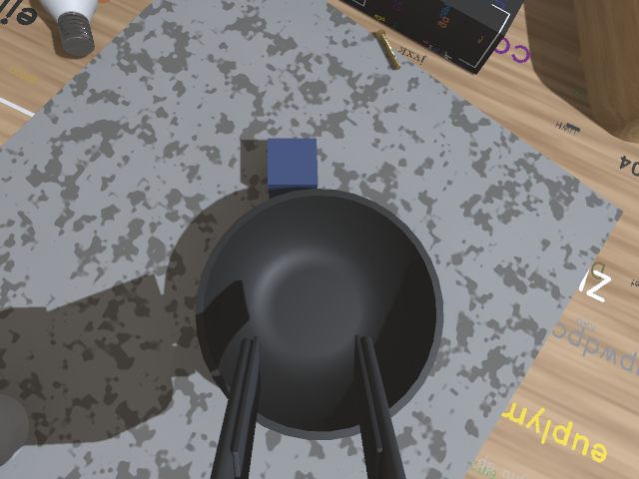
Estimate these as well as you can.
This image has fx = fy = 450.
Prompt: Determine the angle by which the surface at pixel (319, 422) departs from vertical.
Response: Around 23 deg

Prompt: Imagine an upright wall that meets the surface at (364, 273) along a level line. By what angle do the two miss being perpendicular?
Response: Around 30 deg

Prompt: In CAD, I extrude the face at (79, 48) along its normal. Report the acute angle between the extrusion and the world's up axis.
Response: Around 90 deg

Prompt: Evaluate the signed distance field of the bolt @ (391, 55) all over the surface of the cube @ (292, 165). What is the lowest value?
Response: Around 7 centimeters

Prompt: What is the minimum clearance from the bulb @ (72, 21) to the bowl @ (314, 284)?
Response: Around 12 centimeters

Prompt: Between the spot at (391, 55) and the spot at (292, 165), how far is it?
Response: Around 9 centimeters

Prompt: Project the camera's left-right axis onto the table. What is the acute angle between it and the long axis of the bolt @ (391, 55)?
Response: Around 67 deg

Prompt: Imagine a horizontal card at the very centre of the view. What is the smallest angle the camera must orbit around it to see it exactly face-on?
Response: Around 13 deg

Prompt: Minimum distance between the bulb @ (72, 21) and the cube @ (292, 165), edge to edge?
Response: Around 10 centimeters

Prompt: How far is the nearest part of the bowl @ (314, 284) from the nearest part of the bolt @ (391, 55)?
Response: Around 9 centimeters

